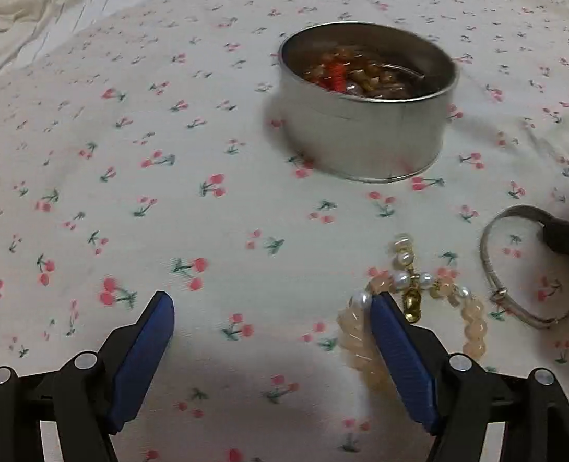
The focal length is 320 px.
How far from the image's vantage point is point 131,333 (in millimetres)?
86

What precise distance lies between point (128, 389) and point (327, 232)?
9.8 centimetres

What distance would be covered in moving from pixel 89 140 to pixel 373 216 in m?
0.183

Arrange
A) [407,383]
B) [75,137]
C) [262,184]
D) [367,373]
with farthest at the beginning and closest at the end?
[75,137], [262,184], [367,373], [407,383]

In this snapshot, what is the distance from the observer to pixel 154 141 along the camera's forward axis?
0.176m

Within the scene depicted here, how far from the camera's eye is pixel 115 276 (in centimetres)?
13.3

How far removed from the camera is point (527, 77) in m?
0.176

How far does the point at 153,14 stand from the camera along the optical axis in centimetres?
29.7

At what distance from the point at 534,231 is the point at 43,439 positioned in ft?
0.852

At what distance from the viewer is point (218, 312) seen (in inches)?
4.86

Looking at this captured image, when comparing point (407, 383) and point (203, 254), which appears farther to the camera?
point (203, 254)

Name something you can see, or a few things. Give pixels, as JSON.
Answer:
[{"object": "bead bracelet", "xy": [417, 317]}]

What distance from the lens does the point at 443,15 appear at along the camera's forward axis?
0.780 ft

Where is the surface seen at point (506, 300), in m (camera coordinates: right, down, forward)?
(0.098, 0.032, 0.115)

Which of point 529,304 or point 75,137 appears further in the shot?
point 75,137

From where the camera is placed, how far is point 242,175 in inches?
6.17

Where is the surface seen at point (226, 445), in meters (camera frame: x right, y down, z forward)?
(-0.020, 0.079, 0.097)

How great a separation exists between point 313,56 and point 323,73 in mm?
23
